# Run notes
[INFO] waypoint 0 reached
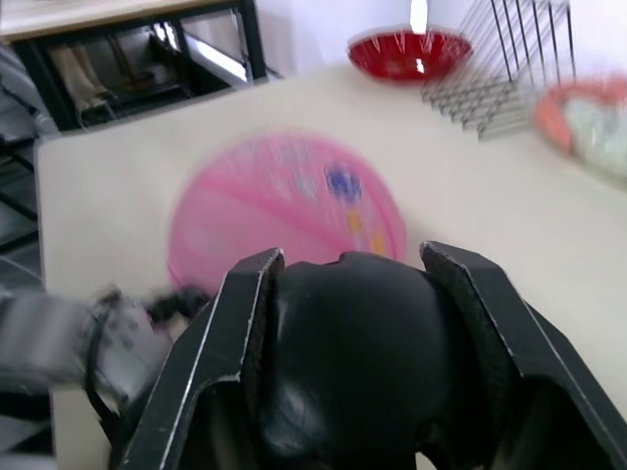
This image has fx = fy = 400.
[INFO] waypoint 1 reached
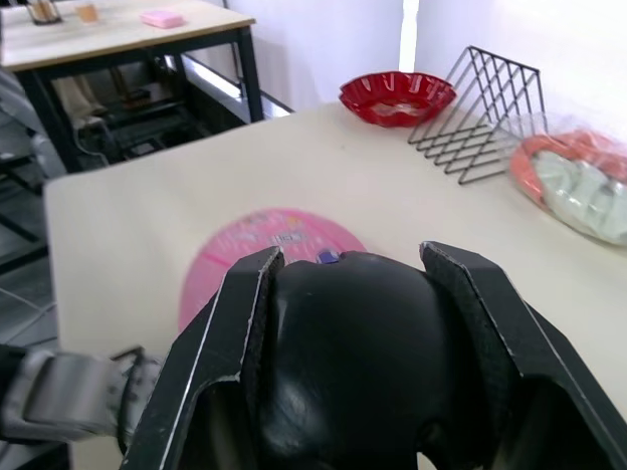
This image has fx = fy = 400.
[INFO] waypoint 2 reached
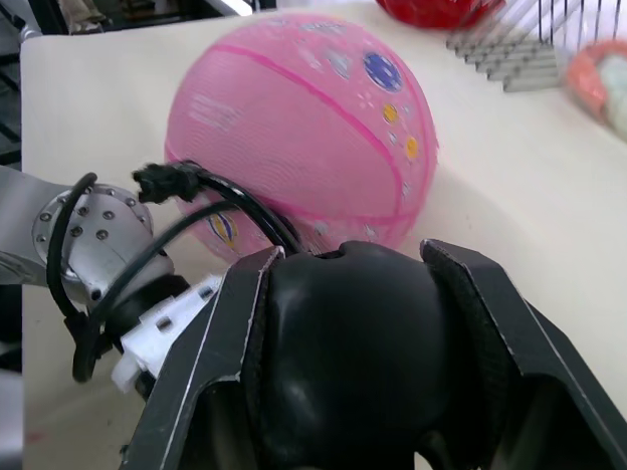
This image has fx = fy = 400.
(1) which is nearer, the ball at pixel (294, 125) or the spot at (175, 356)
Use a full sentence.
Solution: Between the ball at pixel (294, 125) and the spot at (175, 356), the one that comes first in depth is the spot at (175, 356).
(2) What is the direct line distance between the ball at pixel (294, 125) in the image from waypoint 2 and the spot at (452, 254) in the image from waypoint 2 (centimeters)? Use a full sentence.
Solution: The segment joining the ball at pixel (294, 125) in the image from waypoint 2 and the spot at (452, 254) in the image from waypoint 2 has a length of 13.9 cm.
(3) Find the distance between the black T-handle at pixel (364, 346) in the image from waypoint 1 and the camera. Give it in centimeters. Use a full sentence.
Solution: The estimated depth of the black T-handle at pixel (364, 346) in the image from waypoint 1 from the camera is 6.6 cm.
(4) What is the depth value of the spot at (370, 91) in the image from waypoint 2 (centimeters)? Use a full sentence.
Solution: Seen from the camera, the spot at (370, 91) in the image from waypoint 2 lies at a depth of 21.1 cm.
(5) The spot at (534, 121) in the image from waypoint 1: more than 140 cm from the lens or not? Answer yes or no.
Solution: No.
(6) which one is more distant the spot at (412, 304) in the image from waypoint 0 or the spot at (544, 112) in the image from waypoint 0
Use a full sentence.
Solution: Of the two, the spot at (412, 304) in the image from waypoint 0 and the spot at (544, 112) in the image from waypoint 0, the farther is the spot at (544, 112) in the image from waypoint 0.
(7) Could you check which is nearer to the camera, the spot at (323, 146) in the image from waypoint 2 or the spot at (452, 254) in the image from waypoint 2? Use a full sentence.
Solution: Measured from the camera, the closer of the spot at (323, 146) in the image from waypoint 2 and the spot at (452, 254) in the image from waypoint 2 is the spot at (452, 254) in the image from waypoint 2.
